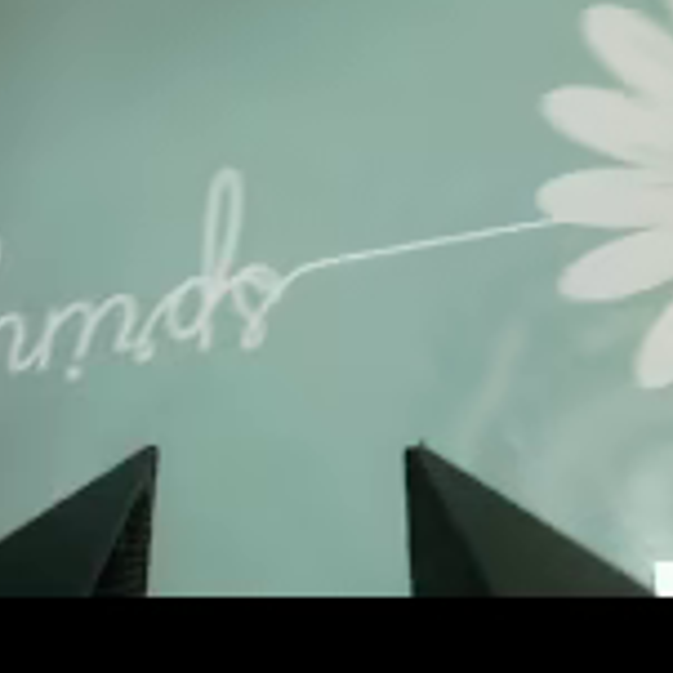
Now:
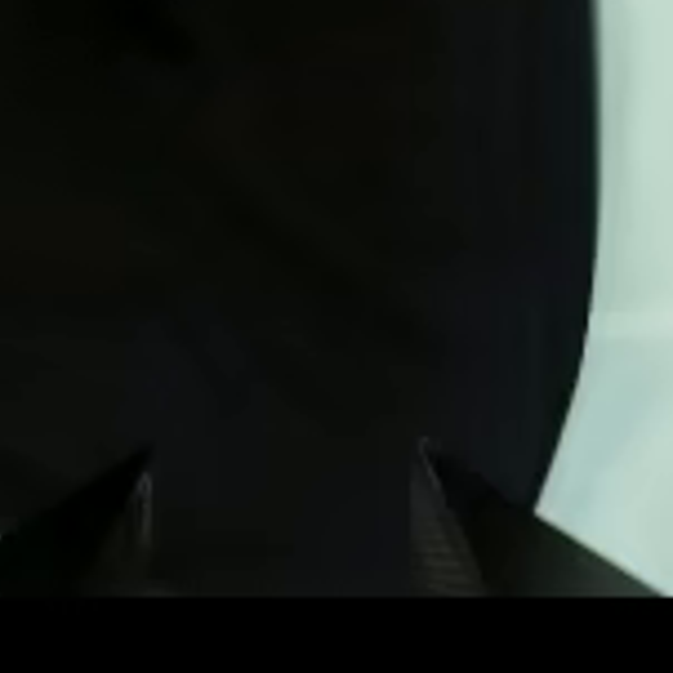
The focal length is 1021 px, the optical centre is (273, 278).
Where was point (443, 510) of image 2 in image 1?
on the gripper
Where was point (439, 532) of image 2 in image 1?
on the gripper
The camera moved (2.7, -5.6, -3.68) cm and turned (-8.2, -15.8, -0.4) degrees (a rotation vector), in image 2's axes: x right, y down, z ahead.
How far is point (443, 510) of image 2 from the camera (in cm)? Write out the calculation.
Same point in image 1: it moves with the camera, so can't triangulate
Estimated depth: about 16.8 cm
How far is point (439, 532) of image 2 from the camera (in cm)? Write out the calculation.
Same point in image 1: it moves with the camera, so can't triangulate
Estimated depth: about 17.4 cm
